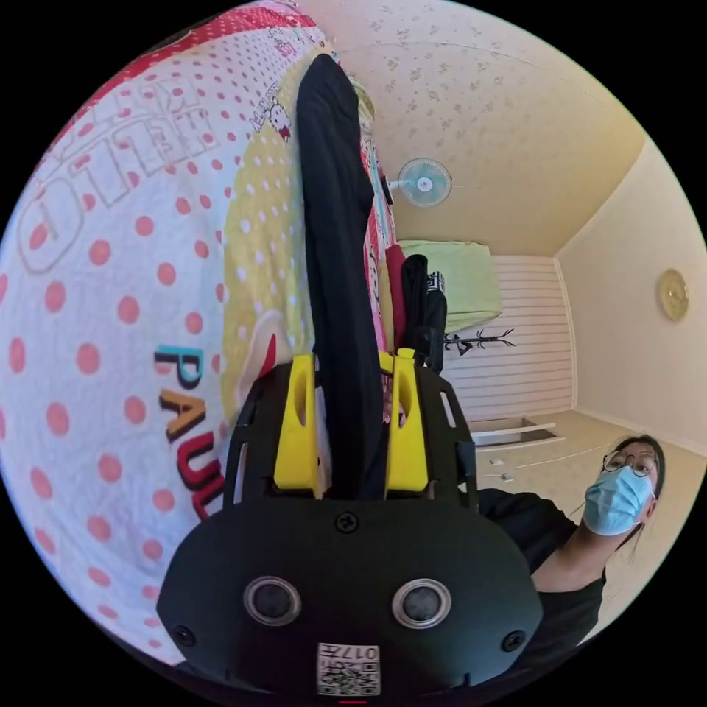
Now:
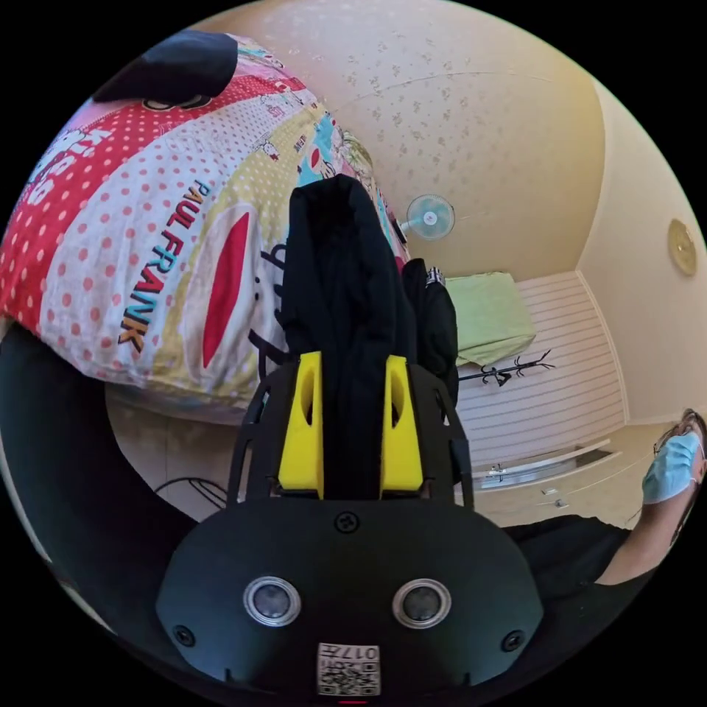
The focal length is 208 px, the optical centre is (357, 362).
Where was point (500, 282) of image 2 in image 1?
[477, 254]
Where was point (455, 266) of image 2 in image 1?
[435, 230]
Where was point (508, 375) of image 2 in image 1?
[469, 345]
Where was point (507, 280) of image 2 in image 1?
[483, 253]
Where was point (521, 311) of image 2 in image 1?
[492, 287]
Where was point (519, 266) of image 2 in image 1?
[499, 242]
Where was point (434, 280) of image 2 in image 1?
[437, 287]
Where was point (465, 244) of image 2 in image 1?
[450, 212]
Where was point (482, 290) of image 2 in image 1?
[457, 259]
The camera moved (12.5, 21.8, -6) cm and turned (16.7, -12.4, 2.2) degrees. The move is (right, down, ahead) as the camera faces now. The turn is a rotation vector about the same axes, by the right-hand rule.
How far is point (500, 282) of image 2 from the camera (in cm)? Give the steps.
In image 1: (477, 254)
Lens distortion: too large to triangulate
Depth ≈ 213.5 cm
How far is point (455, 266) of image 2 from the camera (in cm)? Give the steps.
In image 1: (435, 230)
Lens distortion: too large to triangulate
Depth ≈ 218.7 cm
